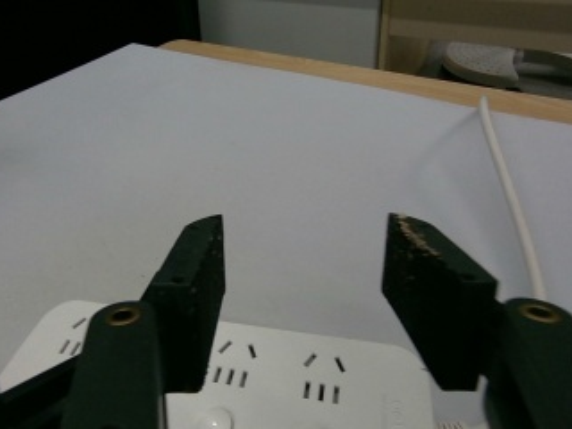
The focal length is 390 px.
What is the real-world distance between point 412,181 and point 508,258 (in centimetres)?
9.6

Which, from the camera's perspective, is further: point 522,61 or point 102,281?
point 522,61

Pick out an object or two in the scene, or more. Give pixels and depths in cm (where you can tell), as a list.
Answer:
- power strip (267, 367): 17.9 cm
- cable (508, 195)

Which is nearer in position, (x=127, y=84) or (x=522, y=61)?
(x=127, y=84)

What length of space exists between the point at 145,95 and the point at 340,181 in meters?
0.31

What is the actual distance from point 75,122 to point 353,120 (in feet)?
1.06

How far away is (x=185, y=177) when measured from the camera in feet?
1.15

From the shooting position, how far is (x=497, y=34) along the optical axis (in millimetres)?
1196

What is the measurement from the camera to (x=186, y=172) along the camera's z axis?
35.7cm

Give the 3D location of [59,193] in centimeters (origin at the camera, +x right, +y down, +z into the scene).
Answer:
(-20.6, -1.9, 34.4)

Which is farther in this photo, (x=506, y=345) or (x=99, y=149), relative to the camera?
(x=99, y=149)

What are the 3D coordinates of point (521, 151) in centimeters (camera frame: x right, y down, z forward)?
(20.6, -5.6, 34.8)

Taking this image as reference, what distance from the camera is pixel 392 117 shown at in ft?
1.34

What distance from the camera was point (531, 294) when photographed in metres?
0.24

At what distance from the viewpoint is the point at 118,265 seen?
0.28m

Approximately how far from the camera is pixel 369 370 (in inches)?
6.92

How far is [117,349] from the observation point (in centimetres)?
6.0

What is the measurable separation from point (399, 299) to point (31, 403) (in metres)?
0.08
